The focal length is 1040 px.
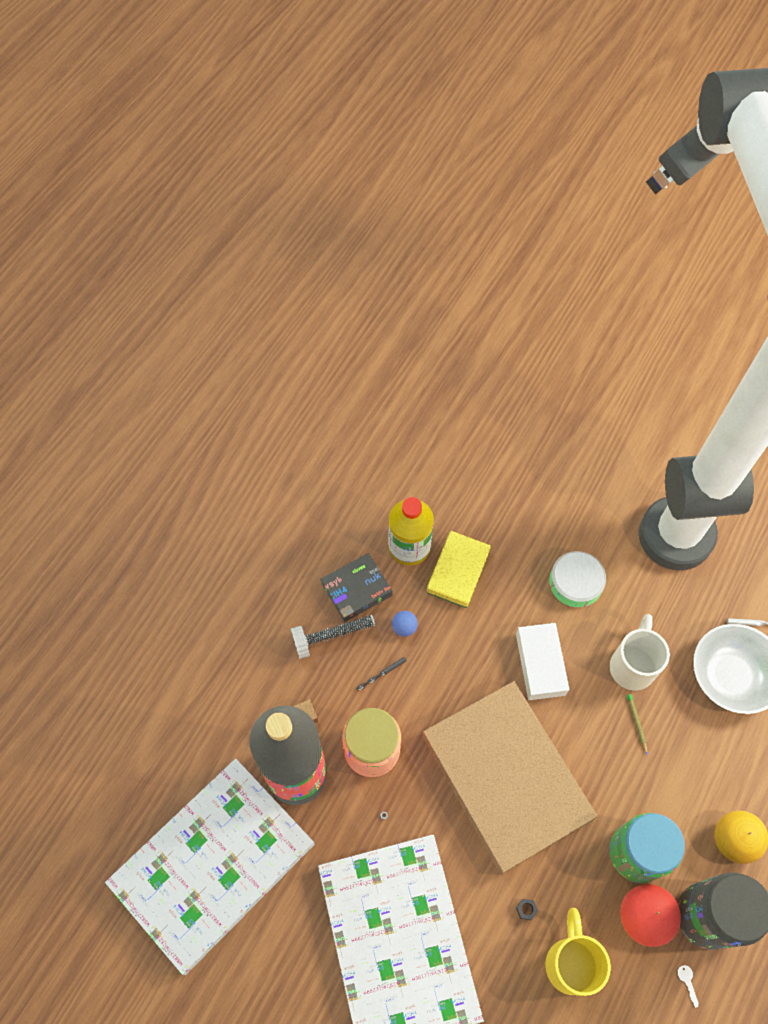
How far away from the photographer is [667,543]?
1.648 metres

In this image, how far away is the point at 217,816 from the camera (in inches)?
58.14

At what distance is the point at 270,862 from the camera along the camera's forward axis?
4.760ft

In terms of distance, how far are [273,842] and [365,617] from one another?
1.171ft

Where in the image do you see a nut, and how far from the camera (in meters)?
(533,909), 1.440 meters

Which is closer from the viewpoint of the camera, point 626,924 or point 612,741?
point 626,924

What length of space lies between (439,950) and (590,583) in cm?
58.3

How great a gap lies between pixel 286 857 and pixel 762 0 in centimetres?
199.4

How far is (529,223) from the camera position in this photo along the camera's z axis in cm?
196.3

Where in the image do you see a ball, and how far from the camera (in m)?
(404,623), 1.586 m

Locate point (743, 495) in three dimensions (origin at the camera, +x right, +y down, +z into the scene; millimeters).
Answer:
(514, -24, 1481)

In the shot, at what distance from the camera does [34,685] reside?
158.3 centimetres

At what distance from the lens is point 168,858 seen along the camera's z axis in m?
1.452

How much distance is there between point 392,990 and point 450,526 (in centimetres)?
69.7

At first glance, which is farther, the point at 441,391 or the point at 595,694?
the point at 441,391

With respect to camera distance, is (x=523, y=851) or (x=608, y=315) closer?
(x=523, y=851)

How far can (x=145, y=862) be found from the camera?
1450mm

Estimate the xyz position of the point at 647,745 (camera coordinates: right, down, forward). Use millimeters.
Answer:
(394, 349, 1548)

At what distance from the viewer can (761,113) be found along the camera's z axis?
1.296 metres
